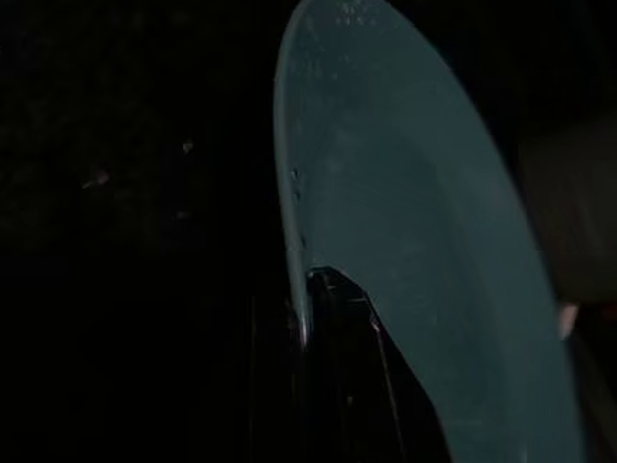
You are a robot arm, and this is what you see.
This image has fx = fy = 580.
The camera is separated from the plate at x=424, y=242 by 8 inches.
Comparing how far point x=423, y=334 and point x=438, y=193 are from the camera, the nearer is point x=423, y=334.
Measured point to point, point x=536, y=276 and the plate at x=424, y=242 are 2 inches apart.
